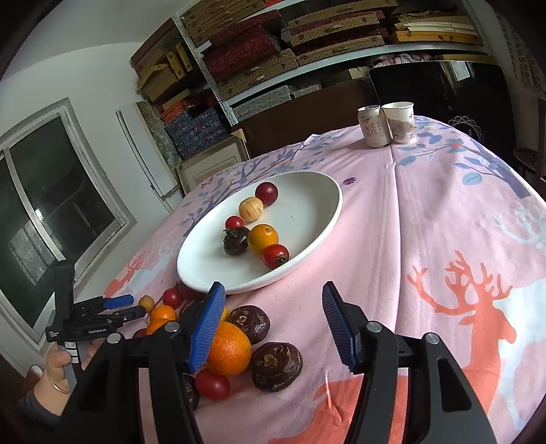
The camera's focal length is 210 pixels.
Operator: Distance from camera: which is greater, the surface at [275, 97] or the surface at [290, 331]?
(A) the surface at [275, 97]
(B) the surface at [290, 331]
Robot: A
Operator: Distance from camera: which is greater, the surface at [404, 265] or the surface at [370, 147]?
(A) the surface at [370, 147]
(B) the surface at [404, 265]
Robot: A
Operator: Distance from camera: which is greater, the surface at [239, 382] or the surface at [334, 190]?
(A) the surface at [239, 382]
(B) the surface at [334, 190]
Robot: B
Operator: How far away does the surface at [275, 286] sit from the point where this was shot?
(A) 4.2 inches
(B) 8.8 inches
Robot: B
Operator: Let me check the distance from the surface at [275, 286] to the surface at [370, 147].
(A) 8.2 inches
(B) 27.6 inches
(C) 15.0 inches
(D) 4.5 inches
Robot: C
